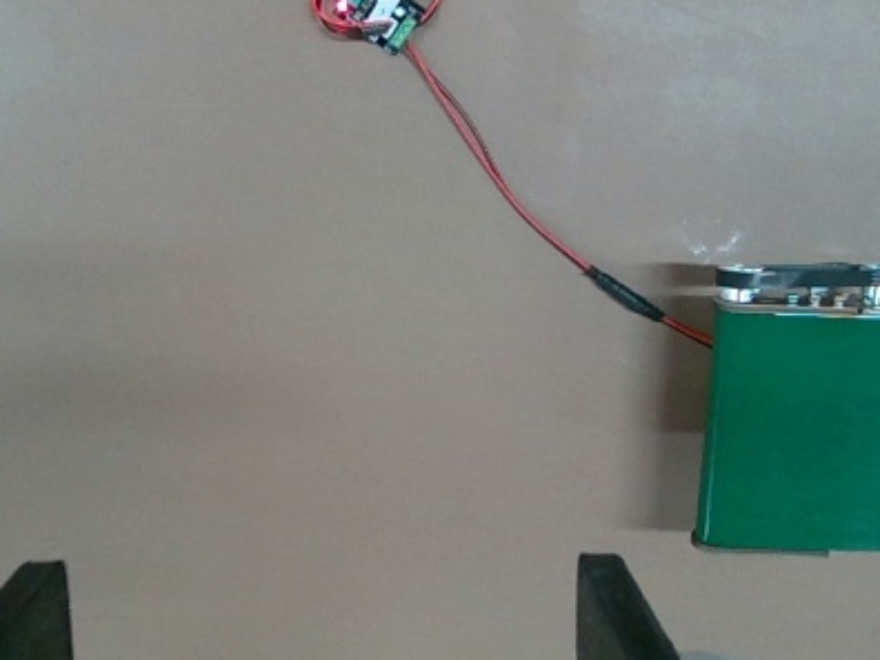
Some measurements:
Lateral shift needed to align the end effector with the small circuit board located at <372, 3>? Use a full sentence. I need to move sideways to line up with the small circuit board located at <372, 3>, and the move is 3 millimeters to the right.
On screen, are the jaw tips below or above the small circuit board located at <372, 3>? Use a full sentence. The jaw tips appear below the small circuit board located at <372, 3> in the image.
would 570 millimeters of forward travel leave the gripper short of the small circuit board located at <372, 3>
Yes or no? no
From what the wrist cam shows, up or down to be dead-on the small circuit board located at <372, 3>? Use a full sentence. From the wrist cam's viewpoint, getting the tool on the small circuit board located at <372, 3> means going up.
